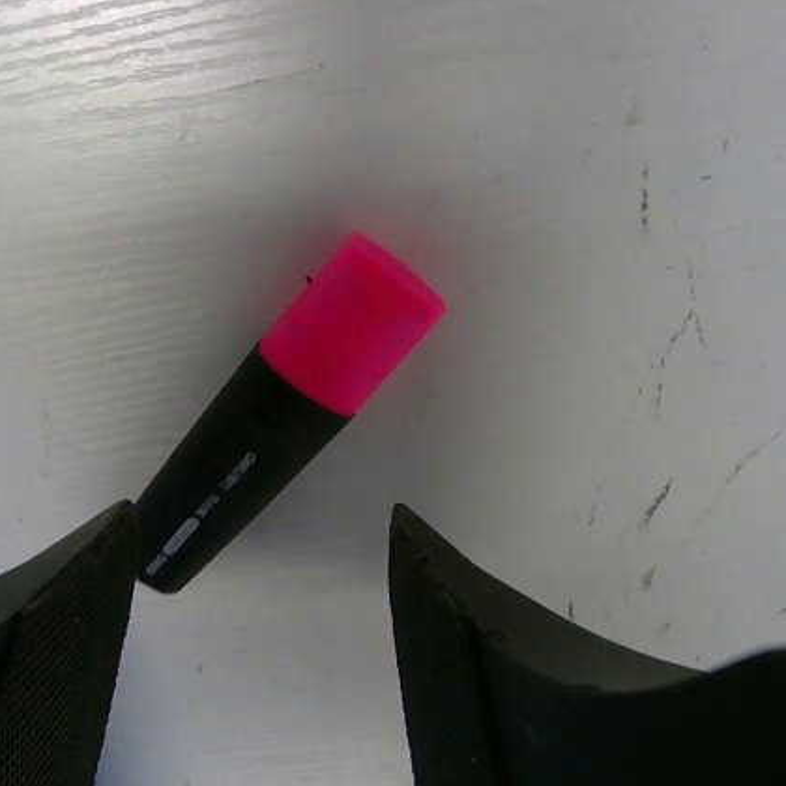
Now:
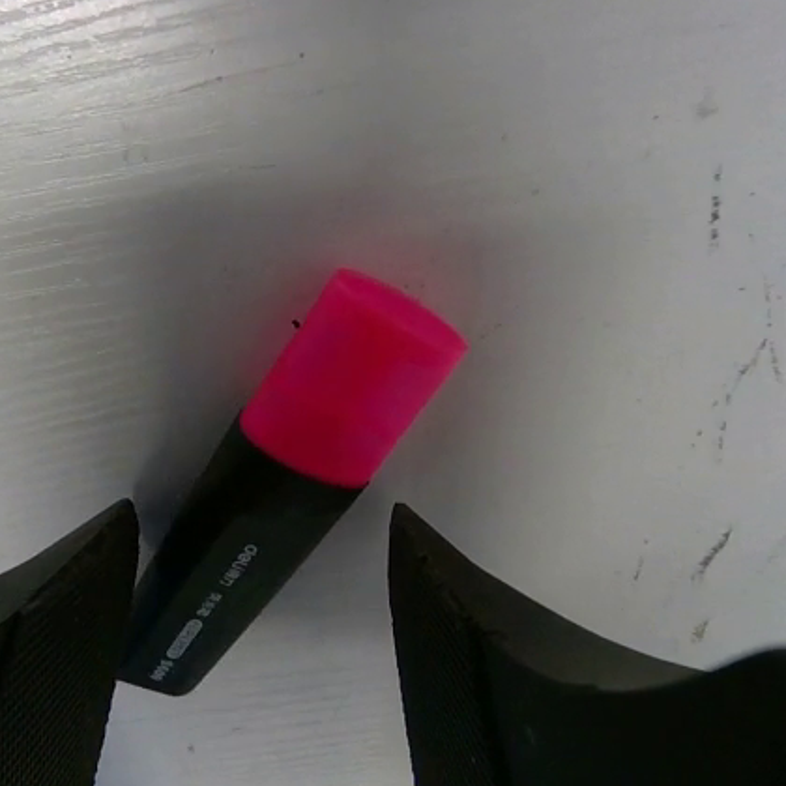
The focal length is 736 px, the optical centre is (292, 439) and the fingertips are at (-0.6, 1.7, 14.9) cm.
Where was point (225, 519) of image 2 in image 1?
[235, 426]
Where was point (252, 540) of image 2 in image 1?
[253, 449]
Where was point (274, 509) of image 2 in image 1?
[281, 427]
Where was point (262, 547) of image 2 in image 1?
[261, 456]
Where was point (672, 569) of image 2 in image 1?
[622, 517]
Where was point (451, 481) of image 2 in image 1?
[432, 427]
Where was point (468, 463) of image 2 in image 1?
[446, 411]
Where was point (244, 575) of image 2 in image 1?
[241, 481]
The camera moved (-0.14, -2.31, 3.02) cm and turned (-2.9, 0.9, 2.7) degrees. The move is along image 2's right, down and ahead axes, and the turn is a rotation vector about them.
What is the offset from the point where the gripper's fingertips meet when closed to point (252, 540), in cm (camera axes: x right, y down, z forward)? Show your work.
Match in image 1: (253, 449)
Lens distortion: small
Without the rotation = (253, 449) rotated by (2.9, -0.9, -2.7) degrees = (241, 414)
Shift in y = 414 − 540 = -126 px
Pixels from centre = 414 − 439 = -25 px
Depth = (focal length × move down − pixels from centre × move ahead) / shift = (736 × (-2.31) − (-25) × 3.02) / (-126) = (-1700.16 − (-75.5)) / (-126) = -1624.66 / (-126) = 12.9 cm
Right of the camera = (x − centre x) × depth / focal length = (252 − 292) × 12.9 / 736 = -0.7 cm
Down from the camera = (y − centre y) × depth / focal length = (540 − 439) × 12.9 / 736 = 1.8 cm
From the fingertips = (right, down, depth) − fingertips = (-0.7, 1.8, 12.9) − (-0.6, 1.7, 14.9) = (-0.1, 0.1, -2.0) cm
Is that point where the fingertips would close? maybe
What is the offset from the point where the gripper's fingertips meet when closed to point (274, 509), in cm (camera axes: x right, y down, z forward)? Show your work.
Match in image 1: (281, 427)
Lens distortion: small
Without the rotation = (281, 427) rotated by (2.9, -0.9, -2.7) degrees = (268, 390)
Shift in y = 390 − 509 = -119 px
Pixels from centre = 390 − 439 = -49 px
Depth = (focal length × move down − pixels from centre × move ahead) / shift = (736 × (-2.31) − (-49) × 3.02) / (-119) = (-1700.16 − (-147.98)) / (-119) = -1552.18 / (-119) = 13.0 cm
Right of the camera = (x − centre x) × depth / focal length = (274 − 292) × 13.0 / 736 = -0.3 cm
Down from the camera = (y − centre y) × depth / focal length = (509 − 439) × 13.0 / 736 = 1.2 cm
From the fingertips = (right, down, depth) − fingertips = (-0.3, 1.2, 13.0) − (-0.6, 1.7, 14.9) = (0.3, -0.5, -1.9) cm
Is that point where the fingertips would close? maybe
